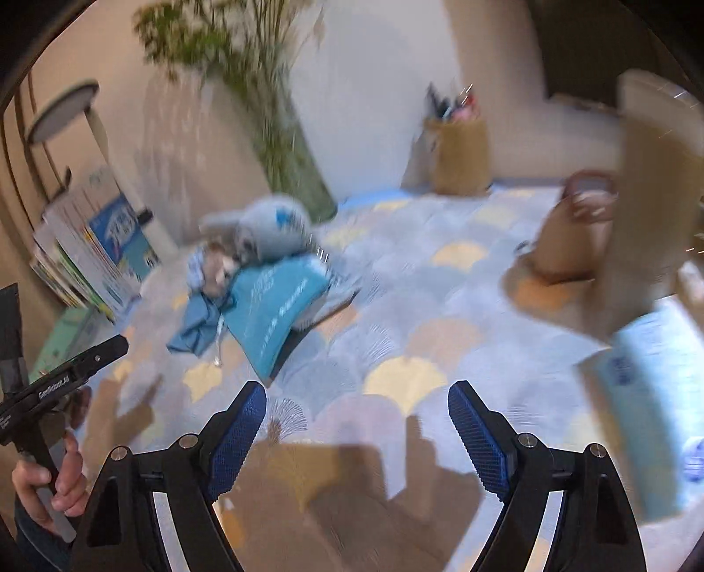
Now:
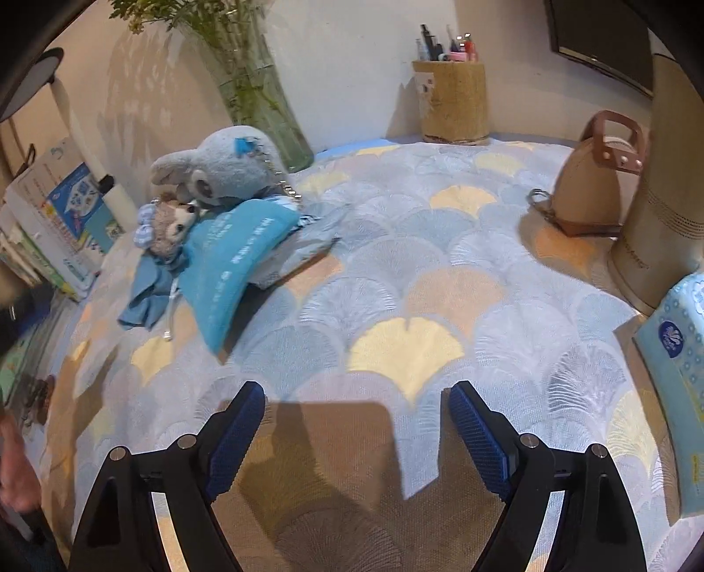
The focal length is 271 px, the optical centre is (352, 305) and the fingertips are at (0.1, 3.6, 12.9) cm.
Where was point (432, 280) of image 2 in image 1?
[428, 327]
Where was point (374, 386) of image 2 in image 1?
[381, 405]
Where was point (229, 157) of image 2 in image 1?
[272, 224]
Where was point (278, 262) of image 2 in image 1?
[312, 312]
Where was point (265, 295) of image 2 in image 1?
[301, 336]
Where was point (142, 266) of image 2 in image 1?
[193, 303]
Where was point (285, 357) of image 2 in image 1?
[316, 383]
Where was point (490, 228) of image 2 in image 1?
[479, 283]
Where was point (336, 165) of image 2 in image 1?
[357, 220]
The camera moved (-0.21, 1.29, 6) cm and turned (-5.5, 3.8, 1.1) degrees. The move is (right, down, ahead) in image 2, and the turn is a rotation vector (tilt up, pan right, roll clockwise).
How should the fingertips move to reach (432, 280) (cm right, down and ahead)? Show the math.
Match in image 1: (428, 327)
Lens distortion: small
With the camera's turn undone = (428, 327) rotated by (5.5, -3.8, -1.1) degrees = (409, 300)
Parallax in x = 409 - 432 = -23 px
Pixels from centre = 409 - 352 = 57 px
Depth = (focal length · move right - pixels from centre · move ahead) / parallax = (271 · (-0.21) - 57 · 6) / (-23) = (-56.91 - 342) / (-23) = -398.91 / (-23) = 17.3 cm
Right of the camera ≈ 5.3 cm
Down from the camera ≈ -1.6 cm
From the fingertips = (right, down, depth) - fingertips = (5.3, -1.6, 17.3) - (0.1, 3.6, 12.9) = (5.2, -5.2, 4.4) cm
Between the fingers? no
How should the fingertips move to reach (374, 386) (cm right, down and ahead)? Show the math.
Match in image 1: (381, 405)
Lens distortion: too large to triangulate
Depth ≈ 14.5 cm
Right of the camera ≈ 1.2 cm
Down from the camera ≈ 4.5 cm
From the fingertips = (right, down, depth) - fingertips = (1.2, 4.5, 14.5) - (0.1, 3.6, 12.9) = (1.1, 0.9, 1.6) cm
Between the fingers? maybe
